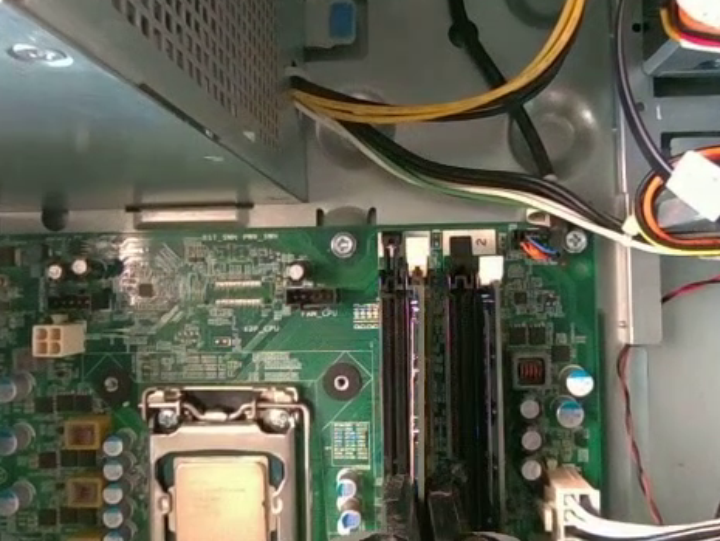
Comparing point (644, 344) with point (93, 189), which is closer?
point (93, 189)

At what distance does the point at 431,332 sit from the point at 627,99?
3.19 inches

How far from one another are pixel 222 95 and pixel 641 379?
0.516 feet

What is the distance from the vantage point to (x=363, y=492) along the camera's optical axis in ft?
0.631

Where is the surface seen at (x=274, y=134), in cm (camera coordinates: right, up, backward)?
(-2.2, 3.6, -16.2)

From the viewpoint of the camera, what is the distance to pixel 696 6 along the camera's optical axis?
0.134m

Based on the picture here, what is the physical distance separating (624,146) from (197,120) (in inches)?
5.63

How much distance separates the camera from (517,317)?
189 mm

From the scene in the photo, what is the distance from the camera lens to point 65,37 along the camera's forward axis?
6.6cm

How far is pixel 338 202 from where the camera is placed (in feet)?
0.672

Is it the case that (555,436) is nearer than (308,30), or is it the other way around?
(555,436)

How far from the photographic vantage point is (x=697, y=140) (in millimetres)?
189

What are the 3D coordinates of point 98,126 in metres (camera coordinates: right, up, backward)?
(-0.043, 0.024, -0.102)

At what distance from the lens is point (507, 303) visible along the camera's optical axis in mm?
190

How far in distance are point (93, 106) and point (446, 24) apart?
0.144 metres

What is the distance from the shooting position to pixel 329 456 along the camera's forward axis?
0.638 ft

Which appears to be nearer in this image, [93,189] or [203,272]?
[93,189]

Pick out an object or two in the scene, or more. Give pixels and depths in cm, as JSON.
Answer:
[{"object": "processor socket", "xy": [217, 503], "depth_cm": 19.2}]
